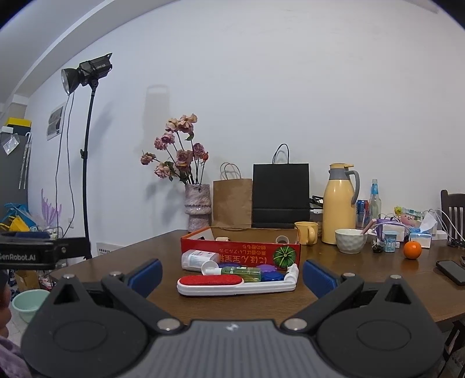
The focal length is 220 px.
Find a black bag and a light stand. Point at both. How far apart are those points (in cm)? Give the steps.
Black bag: at (280, 195), depth ≈ 92.3 cm
Light stand: at (86, 157), depth ≈ 95.1 cm
Difference in the image plane ≈ 102.7 cm
Depth difference = 95.1 - 92.3 = 2.8 cm
Distance = √(difference in the image plane² + depth difference²) = √(102.7² + 2.8²) = 102.7 cm
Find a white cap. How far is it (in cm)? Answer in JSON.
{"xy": [210, 268], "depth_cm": 48.3}
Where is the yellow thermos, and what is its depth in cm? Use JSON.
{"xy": [340, 203], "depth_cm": 73.2}
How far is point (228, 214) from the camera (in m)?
1.03
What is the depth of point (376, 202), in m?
0.86
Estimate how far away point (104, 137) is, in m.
1.32
